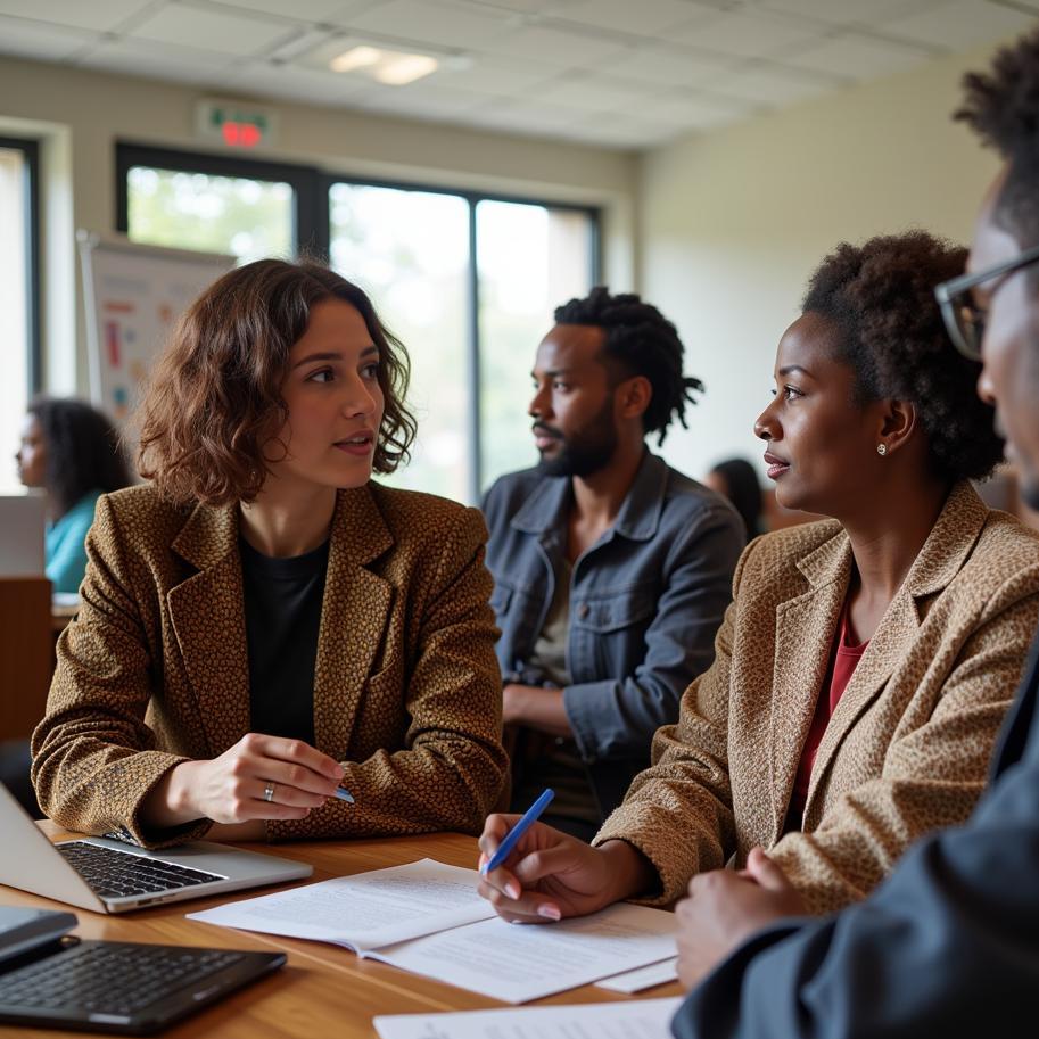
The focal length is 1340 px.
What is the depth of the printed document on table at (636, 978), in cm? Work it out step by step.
Endpoints: (595, 985), (675, 960)
Real size ≈ 6.8 cm
Apparent size = √((675 − 595)² + (985 − 960)²) = 84 px
Distance = focal length × real size ÷ apparent size = 1340 × 6.8 ÷ 84 = 108.5 cm
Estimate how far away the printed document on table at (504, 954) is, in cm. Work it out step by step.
Endpoints: (369, 954), (673, 923)
Real size ≈ 26.3 cm
Apparent size = √((673 − 369)² + (954 − 923)²) = 306 px
Distance = focal length × real size ÷ apparent size = 1340 × 26.3 ÷ 306 = 115.2 cm
